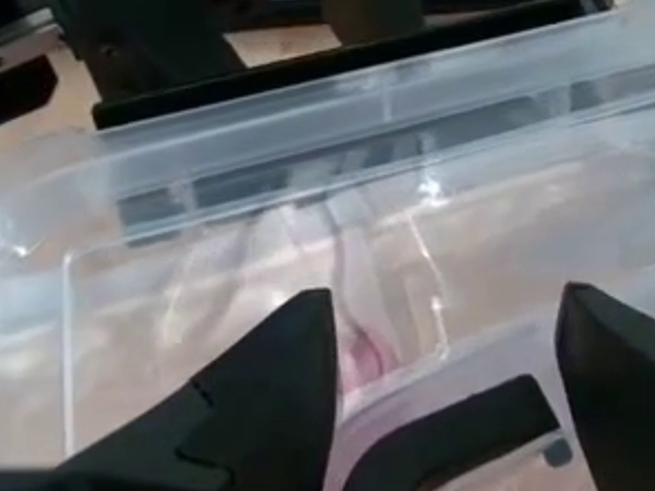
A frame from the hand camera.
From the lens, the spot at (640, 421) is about eight centimetres away.
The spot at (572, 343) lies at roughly ten centimetres from the camera.
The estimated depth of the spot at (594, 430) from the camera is nine centimetres.
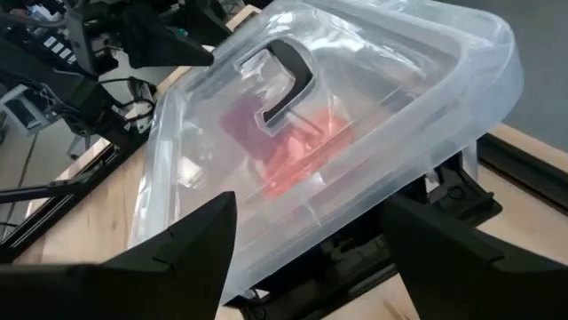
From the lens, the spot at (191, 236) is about seven centimetres away.
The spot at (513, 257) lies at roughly six centimetres from the camera.
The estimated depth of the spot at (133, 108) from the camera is sixty-one centimetres.
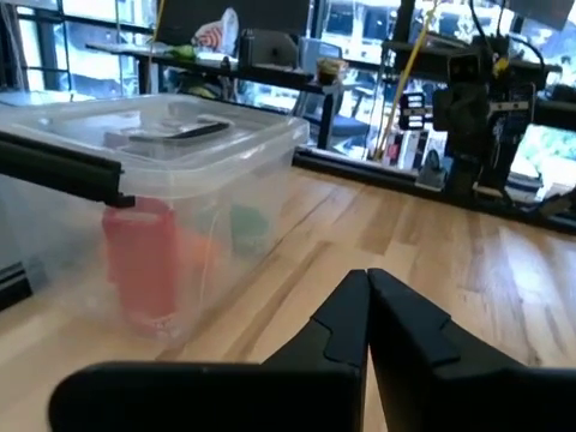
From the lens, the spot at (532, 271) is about fifty-one centimetres away.
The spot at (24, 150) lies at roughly twenty-six centimetres from the camera.
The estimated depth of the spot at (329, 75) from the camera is two hundred twenty-four centimetres.
